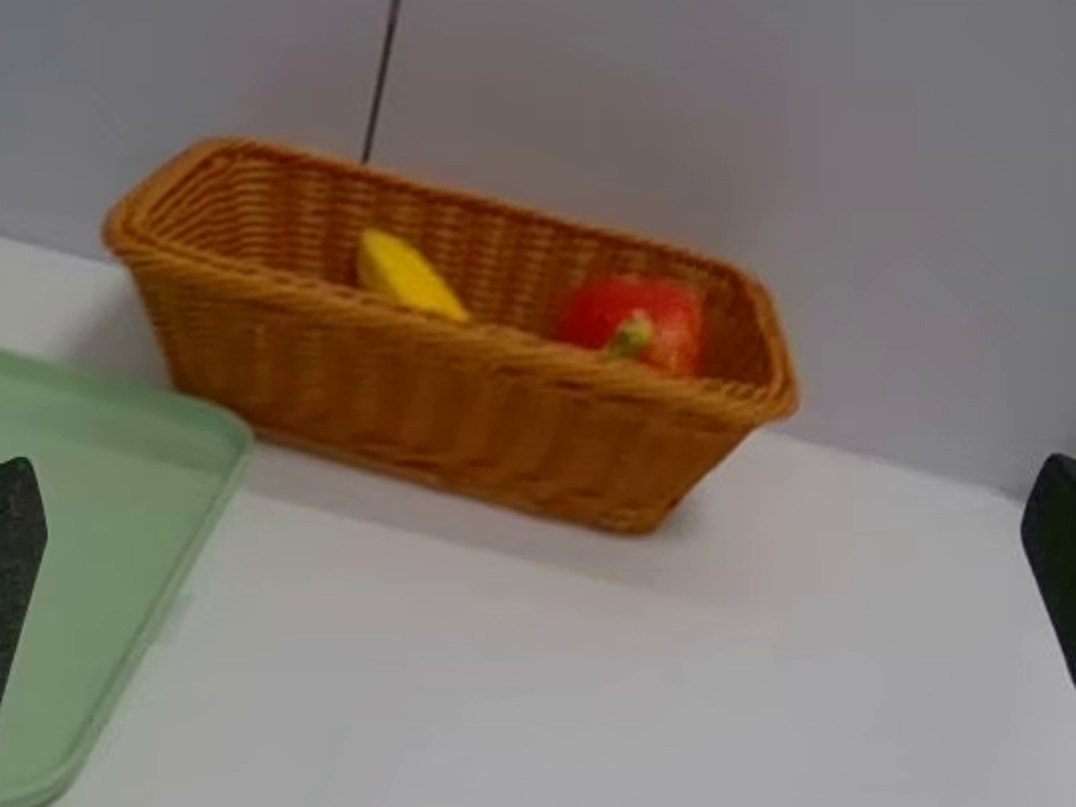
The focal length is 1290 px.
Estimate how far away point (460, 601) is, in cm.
49.8
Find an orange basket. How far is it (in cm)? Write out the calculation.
Pixel: (474, 410)
Endpoints: (111, 250), (764, 422)
Span in pixels = sqrt((764 - 111)^2 + (422 - 250)^2) = 675 px
Physical span ≈ 26.1 cm
Distance = focal length * physical span / span in pixels = 1290 * 26.1 / 675 = 49.9 cm
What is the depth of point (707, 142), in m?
0.638
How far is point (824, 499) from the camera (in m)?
0.651
